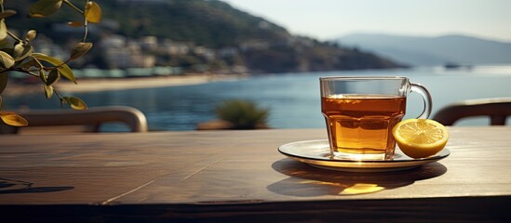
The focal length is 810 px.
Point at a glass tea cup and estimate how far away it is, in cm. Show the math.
Position in the image: (366, 113)
Endpoints: (328, 132), (423, 86)
Size in pixels = √((423 - 328)² + (132 - 86)²) = 106 px
Real size ≈ 9.9 cm
Depth = focal length × real size / size in pixels = 810 × 9.9 / 106 = 75.7 cm
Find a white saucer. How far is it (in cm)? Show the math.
Position in the image: (351, 165)
Endpoints: (278, 150), (446, 156)
Size in pixels = √((446 - 278)² + (156 - 150)²) = 168 px
Real size ≈ 14.0 cm
Depth = focal length × real size / size in pixels = 810 × 14.0 / 168 = 67.5 cm
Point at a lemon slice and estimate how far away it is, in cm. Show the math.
Position in the image: (420, 137)
Endpoints: (392, 133), (448, 138)
Size in pixels = √((448 - 392)² + (138 - 133)²) = 56 px
Real size ≈ 5.0 cm
Depth = focal length × real size / size in pixels = 810 × 5.0 / 56 = 72.3 cm
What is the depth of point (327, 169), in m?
0.685
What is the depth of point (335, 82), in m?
0.755
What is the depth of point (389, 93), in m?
0.758
